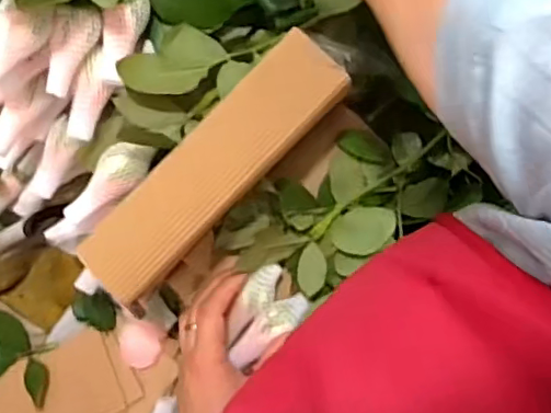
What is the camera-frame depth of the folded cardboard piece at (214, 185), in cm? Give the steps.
Edges: (98, 283), (328, 55)
True size parallel to the image plane ≈ 22.2 cm
Size in pixels = √((328 - 98)² + (283 - 55)²) = 324 px
Focal length ≈ 620 px
Depth = focal length · true size / size in pixels = 620 · 22.2 / 324 = 42.5 cm
